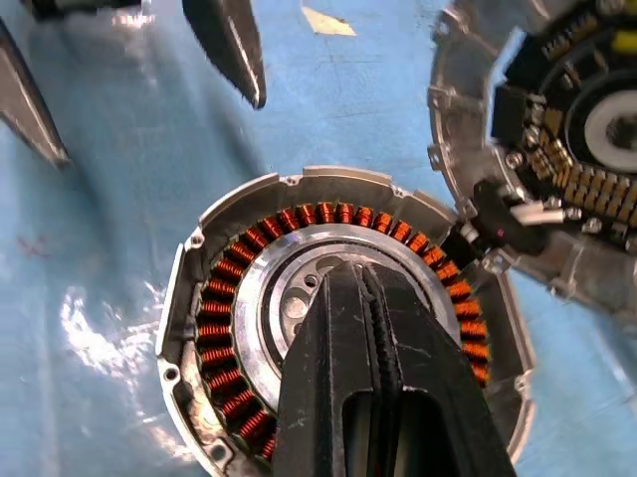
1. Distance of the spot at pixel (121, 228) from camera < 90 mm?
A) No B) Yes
A
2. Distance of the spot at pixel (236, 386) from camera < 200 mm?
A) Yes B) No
A
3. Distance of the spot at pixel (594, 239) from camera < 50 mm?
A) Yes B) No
B
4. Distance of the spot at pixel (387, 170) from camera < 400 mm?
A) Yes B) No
A
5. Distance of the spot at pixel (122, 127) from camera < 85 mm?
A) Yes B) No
B
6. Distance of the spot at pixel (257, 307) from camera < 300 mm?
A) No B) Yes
B
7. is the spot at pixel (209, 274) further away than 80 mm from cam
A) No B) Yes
B
